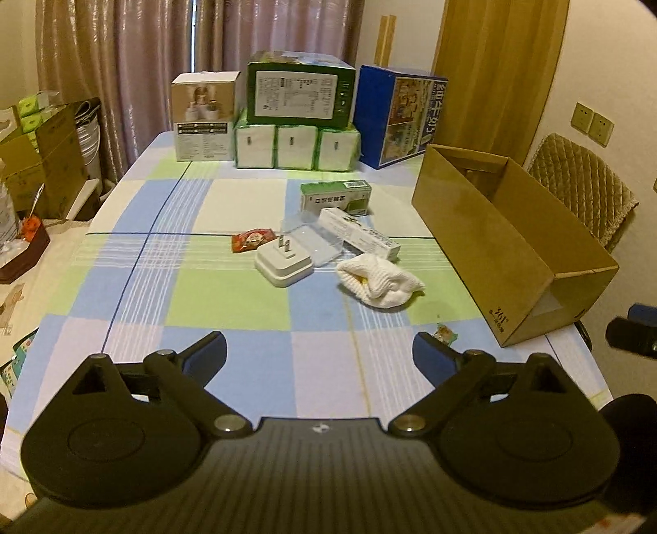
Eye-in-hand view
Which one is more distant from the lens: the spot at (86,141) or the spot at (335,249)? Reply in plain English.
=> The spot at (86,141) lies farther out.
Which one is more distant from the lens: the spot at (423,346) or the spot at (313,39)? Reply in plain English.
=> The spot at (313,39) lies farther out.
Which one is more distant from the lens: the spot at (446,23) or the spot at (553,353)? Reply in plain English.
=> The spot at (446,23) lies farther out.
Estimate depth: the spot at (384,168). No need to be exact. Reply in plain English.
=> Roughly 27 inches from the viewpoint.
how far the spot at (313,39) from the spot at (553,353)
No need to be exact. Reply in plain English.
=> It's about 64 inches.
